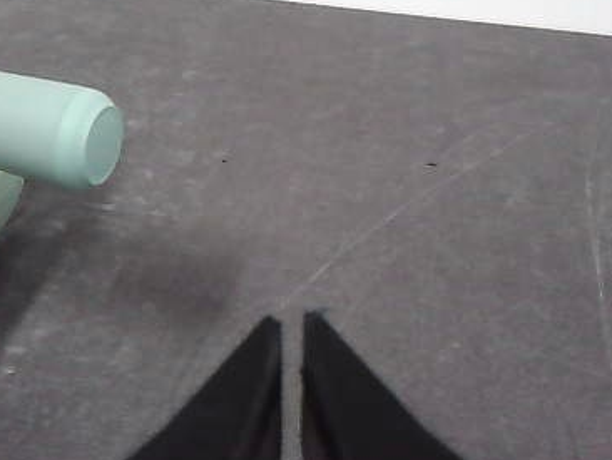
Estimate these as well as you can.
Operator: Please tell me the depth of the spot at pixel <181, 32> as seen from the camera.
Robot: ~0.608 meters.
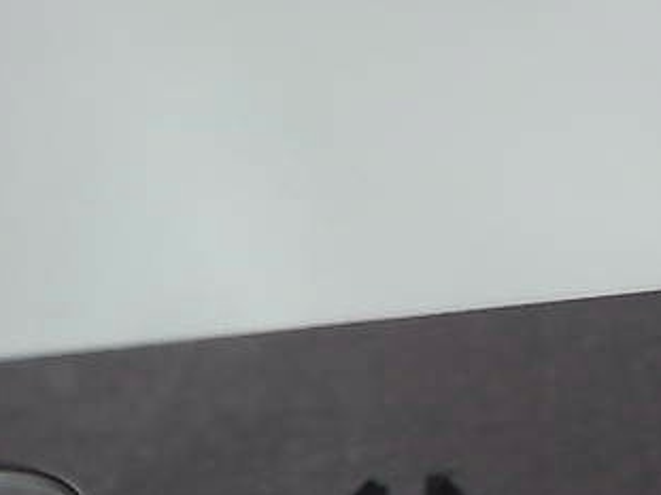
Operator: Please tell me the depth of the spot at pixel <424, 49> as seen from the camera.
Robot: ~0.739 meters.
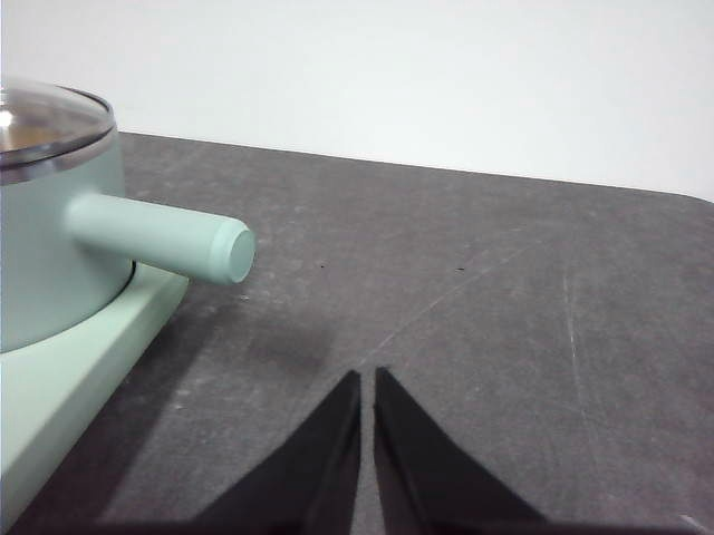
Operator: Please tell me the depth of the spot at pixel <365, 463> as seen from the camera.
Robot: ~0.268 meters.
